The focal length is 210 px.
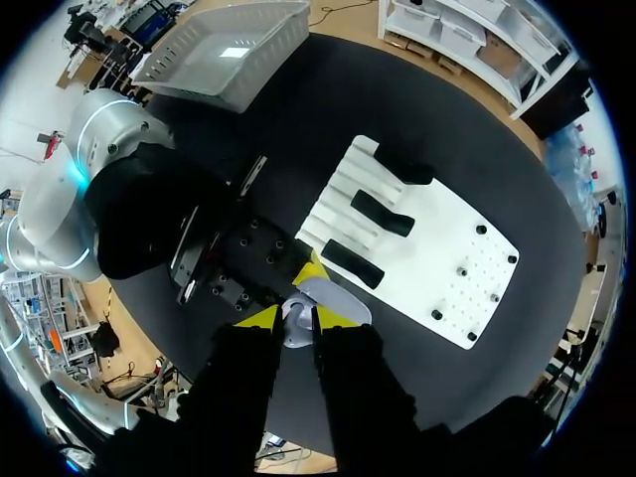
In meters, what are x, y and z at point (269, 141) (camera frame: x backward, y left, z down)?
(-0.258, 0.047, -0.120)

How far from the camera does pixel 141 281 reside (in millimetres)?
296

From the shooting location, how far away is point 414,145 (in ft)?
0.73

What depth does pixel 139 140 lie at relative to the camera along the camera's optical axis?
0.11 meters

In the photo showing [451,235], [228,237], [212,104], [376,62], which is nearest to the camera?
[228,237]

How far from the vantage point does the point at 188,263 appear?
129 mm

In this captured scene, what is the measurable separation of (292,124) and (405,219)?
0.606 feet

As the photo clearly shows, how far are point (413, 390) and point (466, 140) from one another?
364mm

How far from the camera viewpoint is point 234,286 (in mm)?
137

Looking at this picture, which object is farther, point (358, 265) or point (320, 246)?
point (320, 246)

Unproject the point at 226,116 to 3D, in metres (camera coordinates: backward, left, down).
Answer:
(-0.273, 0.122, -0.178)

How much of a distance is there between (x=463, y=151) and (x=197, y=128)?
40.3 cm

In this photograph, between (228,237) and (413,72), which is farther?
(413,72)

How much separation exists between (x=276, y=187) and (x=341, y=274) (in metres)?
0.13

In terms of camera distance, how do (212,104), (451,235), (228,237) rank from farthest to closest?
(212,104)
(451,235)
(228,237)

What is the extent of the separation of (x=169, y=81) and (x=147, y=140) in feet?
1.26

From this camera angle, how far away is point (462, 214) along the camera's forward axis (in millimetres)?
206

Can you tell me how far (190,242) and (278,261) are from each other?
0.202ft

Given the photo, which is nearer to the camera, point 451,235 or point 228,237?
point 228,237

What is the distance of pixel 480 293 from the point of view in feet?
0.64

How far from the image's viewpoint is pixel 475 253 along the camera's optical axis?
0.20 metres

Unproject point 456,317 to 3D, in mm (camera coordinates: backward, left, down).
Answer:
(-202, -194, 110)

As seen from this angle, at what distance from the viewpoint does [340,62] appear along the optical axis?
0.799 ft
